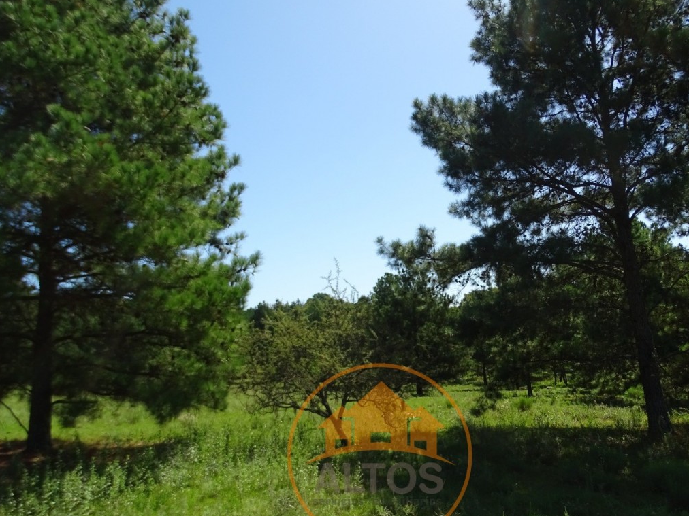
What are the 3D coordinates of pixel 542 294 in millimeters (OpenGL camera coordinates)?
(4273, -774, -10504)

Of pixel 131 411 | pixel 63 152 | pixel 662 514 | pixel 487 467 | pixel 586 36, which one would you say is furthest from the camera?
pixel 131 411

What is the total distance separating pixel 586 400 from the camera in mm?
18890

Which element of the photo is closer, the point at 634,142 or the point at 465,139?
the point at 634,142

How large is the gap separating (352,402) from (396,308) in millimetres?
2472

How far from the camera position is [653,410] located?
9.55m

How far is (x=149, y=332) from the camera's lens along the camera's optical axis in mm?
9171

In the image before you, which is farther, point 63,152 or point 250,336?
point 250,336

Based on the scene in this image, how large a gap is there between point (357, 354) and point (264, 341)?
7.37ft

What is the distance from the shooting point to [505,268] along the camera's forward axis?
10213 millimetres

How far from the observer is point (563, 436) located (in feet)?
33.7

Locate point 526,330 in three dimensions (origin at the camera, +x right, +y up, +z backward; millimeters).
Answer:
(3906, -1543, -10488)

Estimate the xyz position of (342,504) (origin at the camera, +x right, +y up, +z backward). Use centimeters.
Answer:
(-1, -320, -655)

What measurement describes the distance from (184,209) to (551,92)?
7765 mm

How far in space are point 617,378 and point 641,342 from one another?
2.07m

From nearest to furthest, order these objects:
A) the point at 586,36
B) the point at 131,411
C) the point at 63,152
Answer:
1. the point at 63,152
2. the point at 586,36
3. the point at 131,411

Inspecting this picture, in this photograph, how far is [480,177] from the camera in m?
10.4

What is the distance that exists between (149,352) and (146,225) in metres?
2.89

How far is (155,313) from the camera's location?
8.24 meters

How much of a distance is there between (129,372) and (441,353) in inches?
239

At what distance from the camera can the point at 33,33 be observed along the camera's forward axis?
759 centimetres

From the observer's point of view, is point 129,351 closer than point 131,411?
Yes

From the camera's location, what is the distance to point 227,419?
44.0 feet
